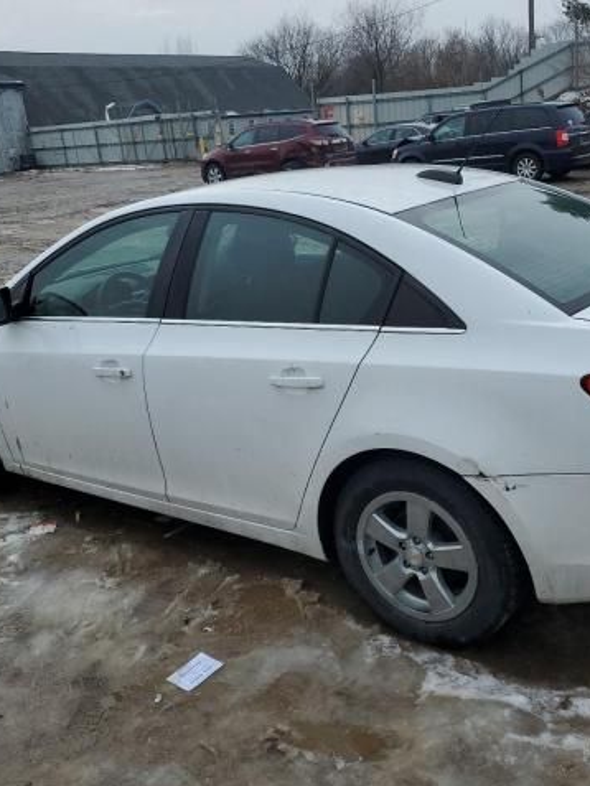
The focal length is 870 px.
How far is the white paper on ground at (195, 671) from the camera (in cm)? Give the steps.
Edges: (175, 687), (213, 657)
Physical span ≈ 16.9 cm
Apparent span = √((213 - 175)² + (687 - 657)²) = 48 px
Depth = focal length · physical span / apparent span = 870 · 16.9 / 48 = 306.3 cm
